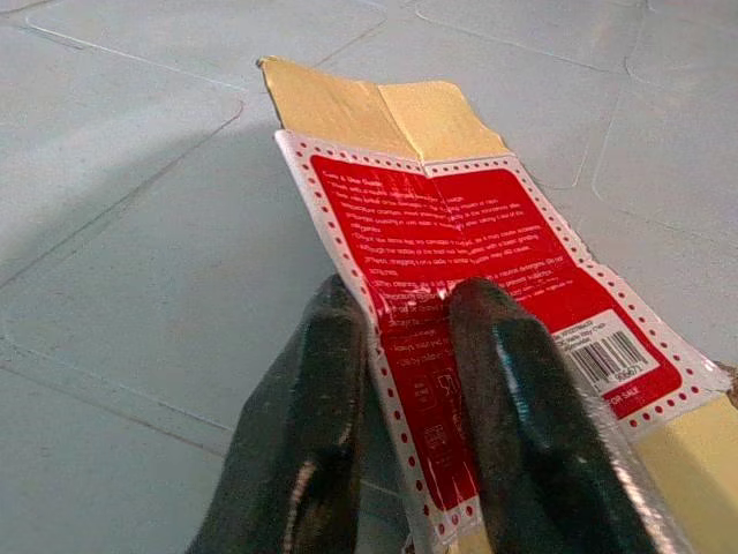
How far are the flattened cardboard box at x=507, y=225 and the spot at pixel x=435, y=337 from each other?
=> ~5.0 centimetres
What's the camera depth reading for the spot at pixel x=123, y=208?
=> Close to 12.1 centimetres.
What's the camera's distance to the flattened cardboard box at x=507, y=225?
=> About 13.4 centimetres from the camera.
